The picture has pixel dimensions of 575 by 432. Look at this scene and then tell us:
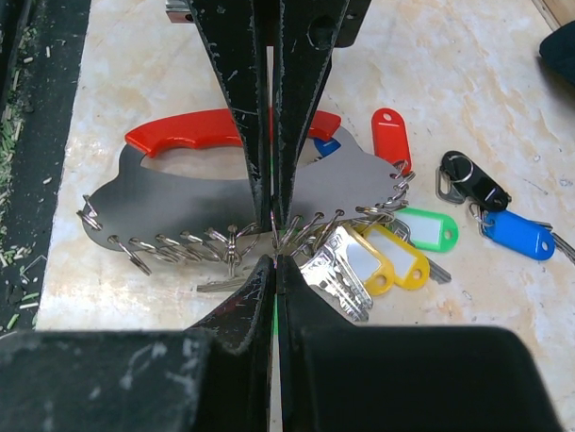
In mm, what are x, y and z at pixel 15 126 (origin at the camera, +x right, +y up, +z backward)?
(-152, 50, -204)

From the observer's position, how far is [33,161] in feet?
0.66

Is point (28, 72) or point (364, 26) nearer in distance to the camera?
point (28, 72)

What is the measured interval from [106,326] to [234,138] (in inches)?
4.42

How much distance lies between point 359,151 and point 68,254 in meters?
0.15

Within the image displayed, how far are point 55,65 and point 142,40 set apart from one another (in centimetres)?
5.6

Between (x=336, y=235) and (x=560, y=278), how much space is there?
0.15 metres

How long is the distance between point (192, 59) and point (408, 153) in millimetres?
141

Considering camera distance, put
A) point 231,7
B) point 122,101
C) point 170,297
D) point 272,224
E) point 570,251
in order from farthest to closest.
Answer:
point 570,251 > point 122,101 > point 170,297 > point 272,224 > point 231,7

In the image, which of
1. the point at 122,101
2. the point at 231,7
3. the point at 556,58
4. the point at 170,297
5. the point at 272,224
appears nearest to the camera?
the point at 231,7

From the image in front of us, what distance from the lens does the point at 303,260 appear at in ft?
0.62

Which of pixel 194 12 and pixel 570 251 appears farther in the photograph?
pixel 570 251

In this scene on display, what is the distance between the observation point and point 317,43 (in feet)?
0.34

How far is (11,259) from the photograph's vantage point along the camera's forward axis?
0.18 meters

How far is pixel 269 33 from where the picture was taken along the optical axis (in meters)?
0.11

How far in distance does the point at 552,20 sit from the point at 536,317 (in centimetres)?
23.6

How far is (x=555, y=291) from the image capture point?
221 mm

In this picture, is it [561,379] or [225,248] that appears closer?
[225,248]

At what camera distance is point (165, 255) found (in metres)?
0.16

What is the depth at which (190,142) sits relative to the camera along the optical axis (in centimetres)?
19.4

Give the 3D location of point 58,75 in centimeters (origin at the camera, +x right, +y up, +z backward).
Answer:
(-13.7, 8.4, -21.8)

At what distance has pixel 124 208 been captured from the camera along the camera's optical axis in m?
0.16

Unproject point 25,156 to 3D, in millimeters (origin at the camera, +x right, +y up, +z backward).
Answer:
(-144, 33, -201)
